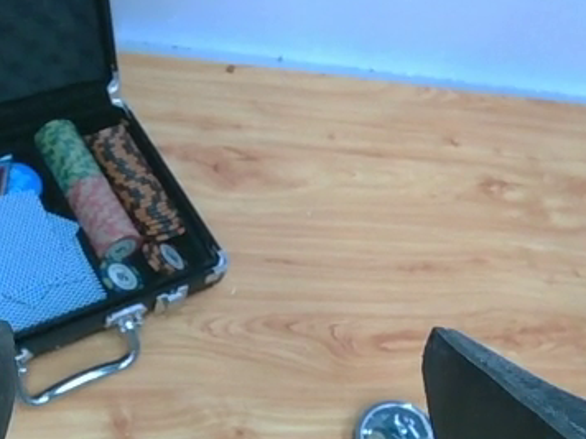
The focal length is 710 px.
Tell me the distance from the viewpoint to the point at (509, 124). In cm, please. Tell me briefly. -> The camera is 88.7 cm from the point at (509, 124).
What's the 3D distance the point at (208, 235) to the point at (274, 170), in cm? Tell me briefly. -> About 14.4 cm apart.
How far is the point at (176, 291) from where the picture was taken, in cm? Tell me briefly. -> Approximately 56.6 cm.
Estimate the real-world distance between the point at (509, 124) and the point at (86, 2). In cm, please. Tell me briefly. -> Looks like 51.9 cm.
How far away from the viewer does the point at (512, 84) sit, in cm? Tell me briefly. -> 94.3 cm from the camera.
how about the point at (86, 316), is it farther than 38 cm from the camera -> Yes
distance camera the point at (86, 2)
In cm, please. Tell me briefly. -> About 62.1 cm.
Which is the closer of the two, the point at (274, 170) or the point at (208, 235)? Tell me briefly. -> The point at (208, 235) is closer.
